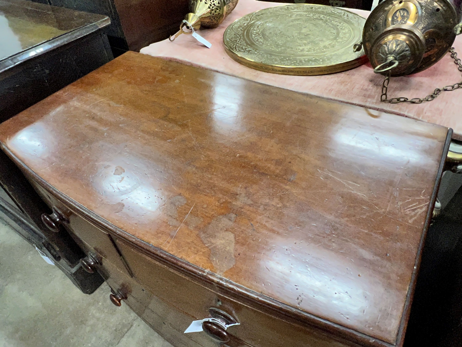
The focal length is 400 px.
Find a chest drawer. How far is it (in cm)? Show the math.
Position in the image: (84, 231)
Endpoints: (29, 180), (130, 273)
Size in pixels = sqrt((130 - 29)**2 + (273 - 180)**2) = 137 px
Actual size ~ 35.4 cm
Depth = focal length * actual size / size in pixels = 400 * 35.4 / 137 = 103.4 cm
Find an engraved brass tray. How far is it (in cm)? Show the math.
Position in the image: (296, 40)
Endpoints: (223, 40), (360, 40)
Size in pixels = 360 - 223 = 137 px
Actual size ~ 47.9 cm
Depth = focal length * actual size / size in pixels = 400 * 47.9 / 137 = 139.9 cm
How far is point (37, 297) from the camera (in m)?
1.696
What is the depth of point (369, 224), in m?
0.772
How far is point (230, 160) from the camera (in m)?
0.921
